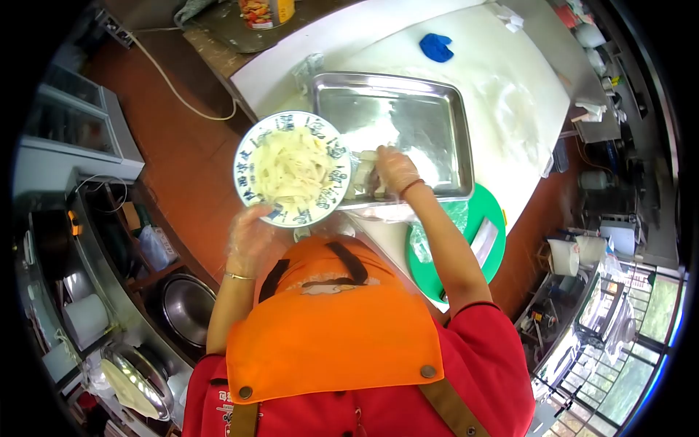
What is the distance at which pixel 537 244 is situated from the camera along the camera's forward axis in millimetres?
1614

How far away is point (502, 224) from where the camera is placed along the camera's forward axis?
670 millimetres

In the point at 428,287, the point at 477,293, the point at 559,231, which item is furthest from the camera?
the point at 559,231

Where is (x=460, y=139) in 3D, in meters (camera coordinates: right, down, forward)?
(0.315, -0.237, 0.562)

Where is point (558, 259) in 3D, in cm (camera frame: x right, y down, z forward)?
(206.9, 39.0, 148.9)

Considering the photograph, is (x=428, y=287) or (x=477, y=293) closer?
(x=477, y=293)

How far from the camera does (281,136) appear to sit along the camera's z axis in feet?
1.14

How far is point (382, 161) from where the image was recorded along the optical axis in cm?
47.9

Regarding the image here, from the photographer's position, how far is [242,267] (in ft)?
1.16

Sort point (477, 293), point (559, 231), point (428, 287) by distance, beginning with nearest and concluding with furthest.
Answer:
point (477, 293) → point (428, 287) → point (559, 231)

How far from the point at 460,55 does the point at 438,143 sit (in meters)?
0.53

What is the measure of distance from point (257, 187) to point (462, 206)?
1.700 feet

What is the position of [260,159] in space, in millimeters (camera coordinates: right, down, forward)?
(-162, -109, 364)

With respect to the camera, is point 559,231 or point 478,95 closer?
point 478,95

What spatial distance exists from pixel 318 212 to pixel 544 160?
109.8 centimetres

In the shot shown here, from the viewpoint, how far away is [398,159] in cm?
44.5

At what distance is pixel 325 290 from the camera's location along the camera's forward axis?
26.7cm

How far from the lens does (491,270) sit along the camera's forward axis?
688 mm

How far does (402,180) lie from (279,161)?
0.796 feet

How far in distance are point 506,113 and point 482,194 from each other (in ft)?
1.45

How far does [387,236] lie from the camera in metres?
0.67

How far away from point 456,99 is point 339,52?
379 mm
